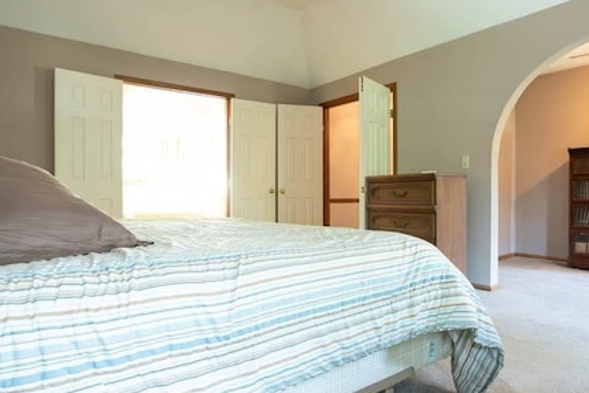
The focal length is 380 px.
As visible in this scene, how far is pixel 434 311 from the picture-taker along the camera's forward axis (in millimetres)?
1458

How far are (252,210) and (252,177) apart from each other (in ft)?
1.35

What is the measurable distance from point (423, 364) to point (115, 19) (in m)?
4.07

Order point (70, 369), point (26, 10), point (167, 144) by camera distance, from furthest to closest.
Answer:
point (167, 144) → point (26, 10) → point (70, 369)

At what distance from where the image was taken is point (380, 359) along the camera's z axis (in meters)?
1.39

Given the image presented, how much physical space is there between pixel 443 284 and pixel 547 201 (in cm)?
485

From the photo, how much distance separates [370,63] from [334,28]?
1.93ft

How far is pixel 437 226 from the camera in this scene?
320cm

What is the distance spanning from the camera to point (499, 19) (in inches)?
130

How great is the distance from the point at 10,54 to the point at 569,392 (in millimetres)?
4732

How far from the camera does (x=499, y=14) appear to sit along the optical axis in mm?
3258

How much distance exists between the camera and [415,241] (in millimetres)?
1549

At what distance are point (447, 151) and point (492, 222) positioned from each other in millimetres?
827

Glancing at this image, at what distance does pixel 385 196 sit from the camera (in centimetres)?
369

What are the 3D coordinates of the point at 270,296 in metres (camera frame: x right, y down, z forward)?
(-0.06, 0.28, 1.07)

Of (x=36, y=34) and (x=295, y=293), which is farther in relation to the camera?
(x=36, y=34)

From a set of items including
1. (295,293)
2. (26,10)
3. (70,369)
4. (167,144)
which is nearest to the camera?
(70,369)

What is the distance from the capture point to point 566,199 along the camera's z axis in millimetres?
5049

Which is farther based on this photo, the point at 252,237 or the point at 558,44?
the point at 558,44

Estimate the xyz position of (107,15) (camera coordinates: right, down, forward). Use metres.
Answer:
(-1.80, -1.76, 3.82)

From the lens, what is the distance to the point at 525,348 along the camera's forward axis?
2149 mm

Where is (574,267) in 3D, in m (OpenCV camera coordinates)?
(3.51, 0.89, 4.56)

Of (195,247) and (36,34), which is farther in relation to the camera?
(36,34)
